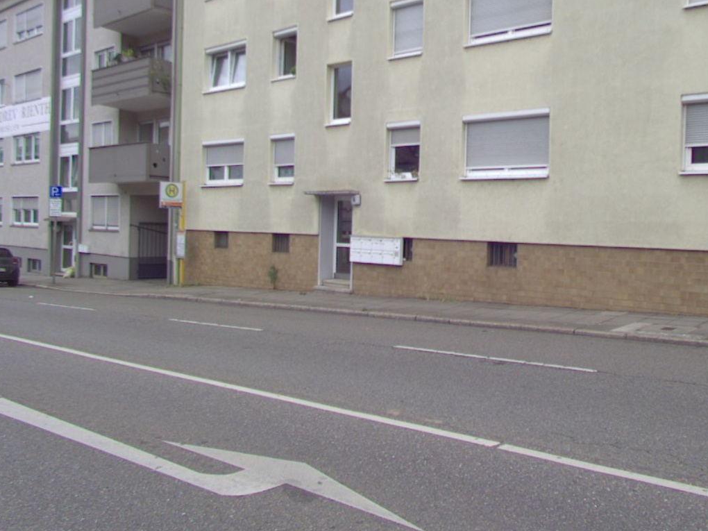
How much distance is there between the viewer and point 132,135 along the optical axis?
2695cm

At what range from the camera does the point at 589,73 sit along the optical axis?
12926mm

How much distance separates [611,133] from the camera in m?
12.6

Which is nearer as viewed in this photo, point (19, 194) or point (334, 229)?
point (334, 229)

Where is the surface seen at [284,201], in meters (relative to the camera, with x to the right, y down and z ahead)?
(-1.91, -1.75, 19.68)

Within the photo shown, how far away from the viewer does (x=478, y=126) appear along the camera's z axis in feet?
49.1

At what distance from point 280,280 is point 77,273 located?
12.5m

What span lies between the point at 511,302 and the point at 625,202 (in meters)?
3.24

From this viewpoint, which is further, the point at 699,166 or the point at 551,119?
the point at 551,119

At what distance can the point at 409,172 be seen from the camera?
16.7m

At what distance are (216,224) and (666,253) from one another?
13976 mm

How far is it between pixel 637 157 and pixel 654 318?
2.92 metres

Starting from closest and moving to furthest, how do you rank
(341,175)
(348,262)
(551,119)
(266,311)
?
(551,119), (266,311), (341,175), (348,262)

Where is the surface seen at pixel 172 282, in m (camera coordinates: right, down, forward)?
(-5.97, 0.51, 23.90)

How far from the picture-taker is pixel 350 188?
58.3 feet

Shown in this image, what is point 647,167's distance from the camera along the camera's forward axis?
12199mm

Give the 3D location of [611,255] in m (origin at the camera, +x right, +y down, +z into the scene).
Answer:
(4.92, -0.17, 12.80)

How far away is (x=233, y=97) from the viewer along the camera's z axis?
21.2 m

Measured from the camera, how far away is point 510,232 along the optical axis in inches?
564

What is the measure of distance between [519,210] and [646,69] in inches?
146

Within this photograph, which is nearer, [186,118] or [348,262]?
[348,262]

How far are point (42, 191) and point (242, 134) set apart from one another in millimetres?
14334

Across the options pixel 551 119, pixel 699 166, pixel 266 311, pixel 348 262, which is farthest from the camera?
pixel 348 262
